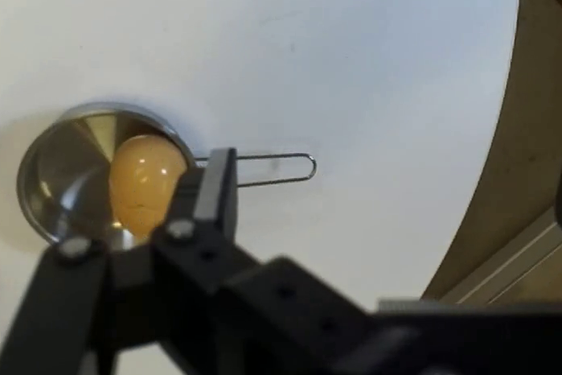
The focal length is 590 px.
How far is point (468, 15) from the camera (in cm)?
34.0
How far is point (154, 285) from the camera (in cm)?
11.1
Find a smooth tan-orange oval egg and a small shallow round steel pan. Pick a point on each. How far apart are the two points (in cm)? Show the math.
Smooth tan-orange oval egg: pixel (141, 180), depth ≈ 31.3 cm
Small shallow round steel pan: pixel (71, 176), depth ≈ 33.8 cm
Offset in the image plane ≈ 4.6 cm
Depth offset = 33.8 − 31.3 = 2.5 cm
Distance = √(offset in the image plane² + depth offset²) = √(4.6² + 2.5²) = 5.2 cm
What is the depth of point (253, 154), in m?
0.357
